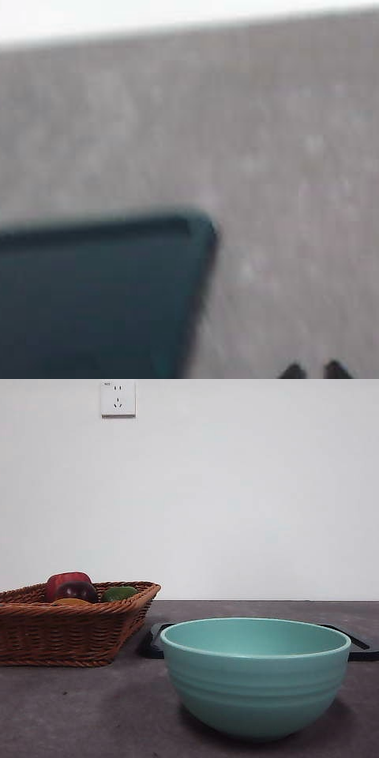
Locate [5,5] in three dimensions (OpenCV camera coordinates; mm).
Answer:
(-183, -187, 767)

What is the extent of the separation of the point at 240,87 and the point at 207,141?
94 mm

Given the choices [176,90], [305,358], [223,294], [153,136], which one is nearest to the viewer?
[305,358]

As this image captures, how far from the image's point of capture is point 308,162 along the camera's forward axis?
446 millimetres

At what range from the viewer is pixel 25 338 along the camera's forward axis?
0.348 m

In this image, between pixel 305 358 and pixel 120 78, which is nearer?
pixel 305 358

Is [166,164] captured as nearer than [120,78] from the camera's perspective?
Yes

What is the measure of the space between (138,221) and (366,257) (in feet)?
0.447

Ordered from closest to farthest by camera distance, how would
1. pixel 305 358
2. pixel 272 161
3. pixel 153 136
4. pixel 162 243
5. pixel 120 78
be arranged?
pixel 305 358
pixel 162 243
pixel 272 161
pixel 153 136
pixel 120 78

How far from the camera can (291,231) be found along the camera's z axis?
0.383 meters

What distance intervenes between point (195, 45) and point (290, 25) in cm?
9.5

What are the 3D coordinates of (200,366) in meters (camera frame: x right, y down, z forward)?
(0.005, 0.078, 0.308)

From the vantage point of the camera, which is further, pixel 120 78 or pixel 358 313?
pixel 120 78

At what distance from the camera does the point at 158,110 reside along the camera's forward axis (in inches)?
22.31

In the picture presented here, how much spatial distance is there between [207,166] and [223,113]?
81 millimetres

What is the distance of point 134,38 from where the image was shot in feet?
2.428

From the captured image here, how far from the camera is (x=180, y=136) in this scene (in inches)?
20.31

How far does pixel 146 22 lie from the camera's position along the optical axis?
74.7cm

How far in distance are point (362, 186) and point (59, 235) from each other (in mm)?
180

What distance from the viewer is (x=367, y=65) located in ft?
1.854

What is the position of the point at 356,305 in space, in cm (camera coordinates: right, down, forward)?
(7.8, 5.5, 31.9)

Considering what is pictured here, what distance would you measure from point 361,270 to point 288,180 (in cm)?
10.5

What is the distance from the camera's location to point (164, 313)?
13.35 inches
